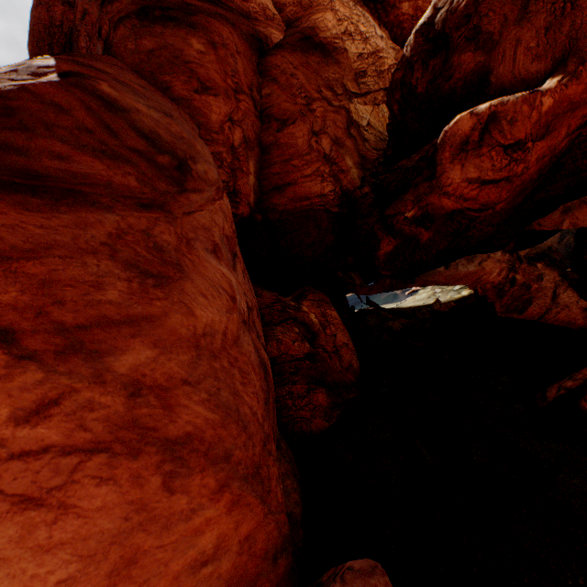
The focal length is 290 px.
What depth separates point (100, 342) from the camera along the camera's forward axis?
627 cm

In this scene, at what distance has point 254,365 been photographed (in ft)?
29.2

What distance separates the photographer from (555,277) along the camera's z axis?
14.9m

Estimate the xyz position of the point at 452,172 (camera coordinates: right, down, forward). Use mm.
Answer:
(5922, -4488, 10922)

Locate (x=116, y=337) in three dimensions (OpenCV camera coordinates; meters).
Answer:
(-3.82, 0.94, 6.35)

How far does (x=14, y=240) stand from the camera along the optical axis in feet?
19.5

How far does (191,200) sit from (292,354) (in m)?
8.23

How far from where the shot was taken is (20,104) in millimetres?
7445

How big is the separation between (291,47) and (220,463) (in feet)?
67.1

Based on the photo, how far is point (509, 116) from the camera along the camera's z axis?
9547mm

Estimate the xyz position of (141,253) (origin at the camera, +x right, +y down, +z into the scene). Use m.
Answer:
(-3.89, -1.02, 7.52)

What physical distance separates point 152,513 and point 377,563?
217 inches

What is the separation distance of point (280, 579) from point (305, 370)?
25.0 feet

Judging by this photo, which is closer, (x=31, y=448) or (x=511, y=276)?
(x=31, y=448)

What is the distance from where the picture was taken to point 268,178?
56.3 feet

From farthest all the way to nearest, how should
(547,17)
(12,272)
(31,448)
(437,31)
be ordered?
(437,31), (547,17), (12,272), (31,448)

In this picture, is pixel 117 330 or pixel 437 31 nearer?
pixel 117 330

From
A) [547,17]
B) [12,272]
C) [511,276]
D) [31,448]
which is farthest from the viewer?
[511,276]

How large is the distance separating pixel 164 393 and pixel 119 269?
9.93 feet

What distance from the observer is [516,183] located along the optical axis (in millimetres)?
11000

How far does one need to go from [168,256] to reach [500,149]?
11.5 meters

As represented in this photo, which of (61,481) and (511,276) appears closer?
(61,481)

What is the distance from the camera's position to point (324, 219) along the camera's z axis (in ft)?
57.4
